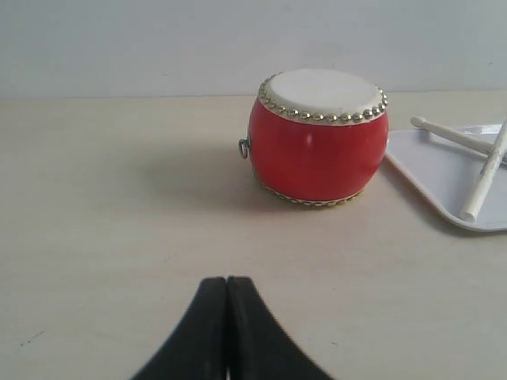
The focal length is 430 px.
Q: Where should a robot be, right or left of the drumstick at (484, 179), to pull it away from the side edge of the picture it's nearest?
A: left
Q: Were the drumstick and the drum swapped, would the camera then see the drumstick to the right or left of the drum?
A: left
